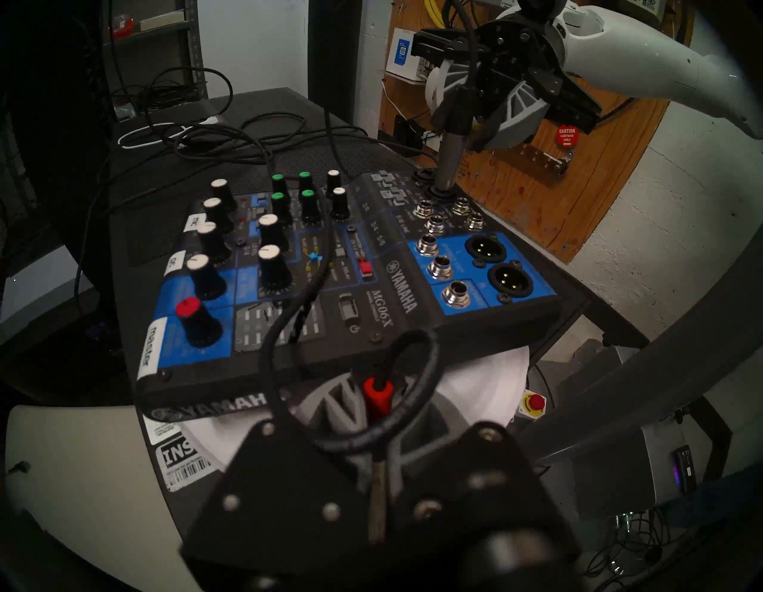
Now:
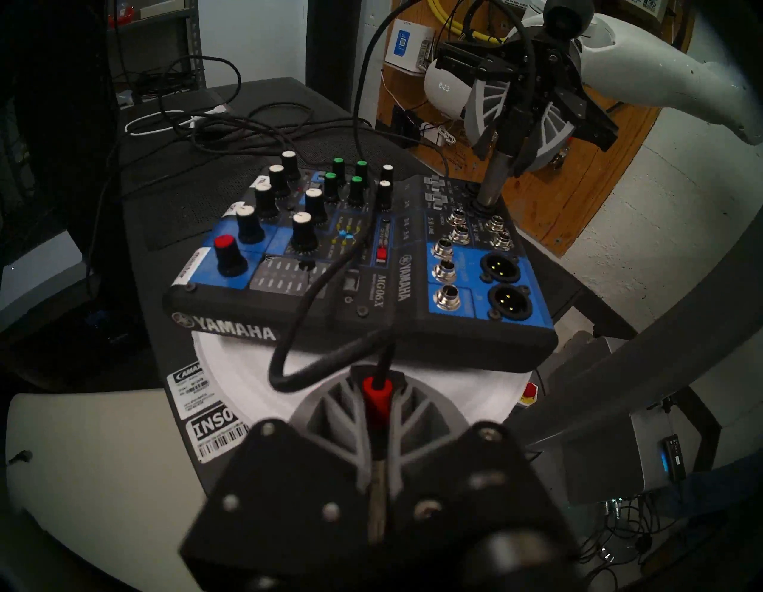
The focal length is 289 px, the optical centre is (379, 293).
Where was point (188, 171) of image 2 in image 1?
[175, 183]
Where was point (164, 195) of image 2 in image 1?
[150, 208]
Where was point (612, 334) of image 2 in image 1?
[623, 342]
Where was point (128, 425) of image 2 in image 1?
[120, 441]
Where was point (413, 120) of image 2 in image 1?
[415, 129]
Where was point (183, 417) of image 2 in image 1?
[153, 442]
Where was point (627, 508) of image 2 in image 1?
[637, 521]
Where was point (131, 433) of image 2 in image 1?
[123, 449]
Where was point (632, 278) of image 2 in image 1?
[642, 284]
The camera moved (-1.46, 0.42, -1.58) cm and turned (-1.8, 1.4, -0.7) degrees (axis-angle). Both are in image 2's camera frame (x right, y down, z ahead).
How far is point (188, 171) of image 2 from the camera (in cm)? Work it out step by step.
Match in image 1: (175, 183)
Lens distortion: too large to triangulate
Depth ≈ 27.2 cm
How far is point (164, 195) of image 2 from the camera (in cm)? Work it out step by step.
Match in image 1: (150, 208)
Lens distortion: too large to triangulate
Depth ≈ 25.3 cm
